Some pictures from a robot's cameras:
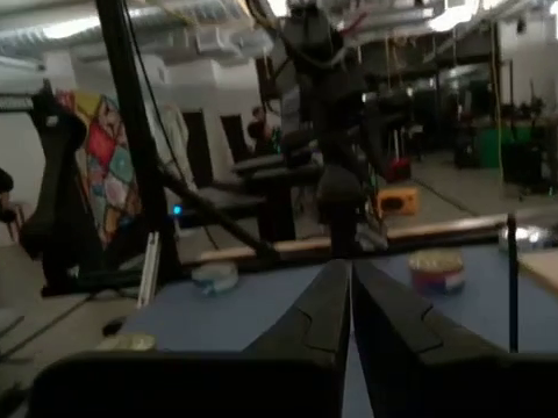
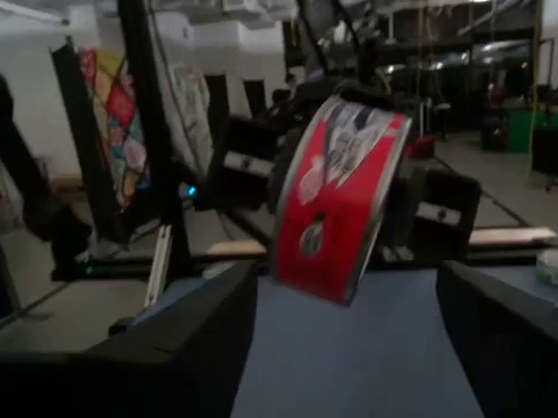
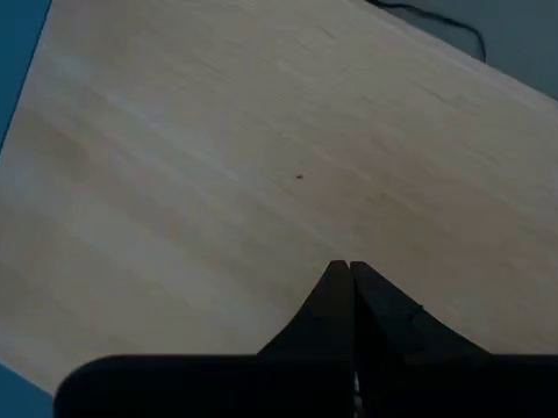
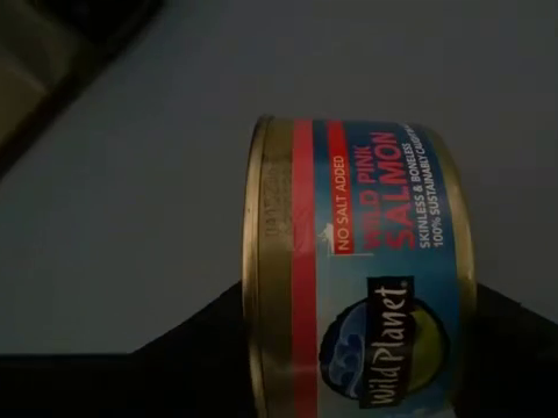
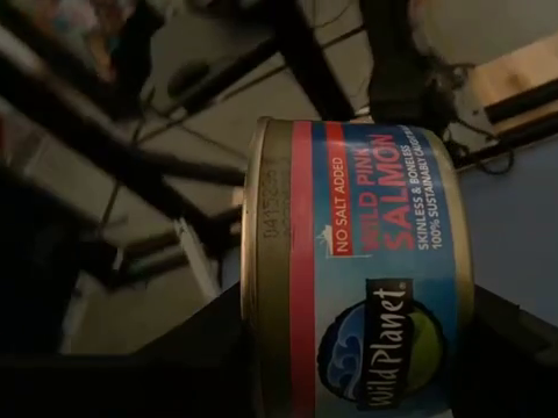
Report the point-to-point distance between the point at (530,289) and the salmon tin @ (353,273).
Approx. 0.40m.
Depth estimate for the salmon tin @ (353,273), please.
Approx. 0.07m.
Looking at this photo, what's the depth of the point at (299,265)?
Approx. 0.07m.
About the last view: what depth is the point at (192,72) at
Approx. 0.93m.
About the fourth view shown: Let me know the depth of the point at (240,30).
Approx. 0.21m.
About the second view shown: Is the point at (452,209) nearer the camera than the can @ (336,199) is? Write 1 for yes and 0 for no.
0
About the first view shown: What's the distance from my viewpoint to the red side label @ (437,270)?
Approx. 0.53m.
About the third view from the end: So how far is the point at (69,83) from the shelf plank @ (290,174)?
Approx. 0.09m.
